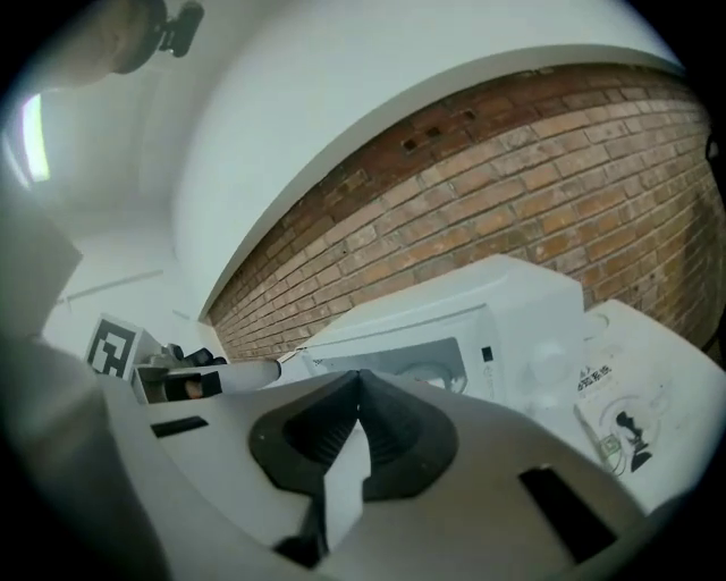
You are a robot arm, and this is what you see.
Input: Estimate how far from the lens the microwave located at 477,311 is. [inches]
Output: 6.8 inches
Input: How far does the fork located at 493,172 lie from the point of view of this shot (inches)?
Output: not in view
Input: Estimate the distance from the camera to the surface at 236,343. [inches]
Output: 50.0 inches
